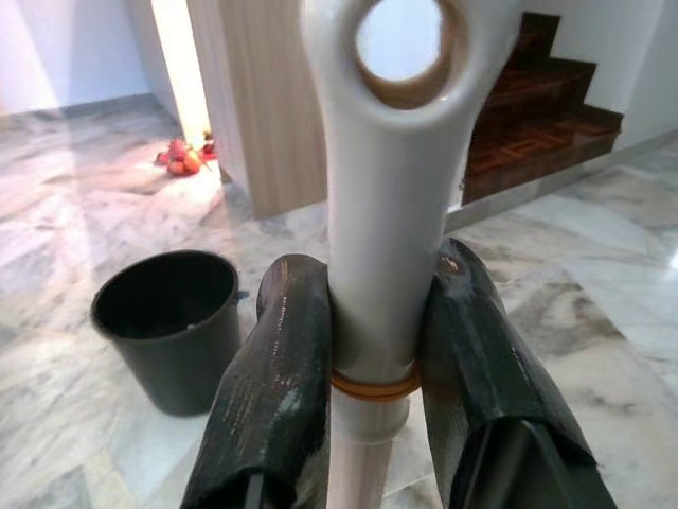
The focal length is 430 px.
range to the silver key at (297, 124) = can't see any silver key
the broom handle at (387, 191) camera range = 6.4 cm
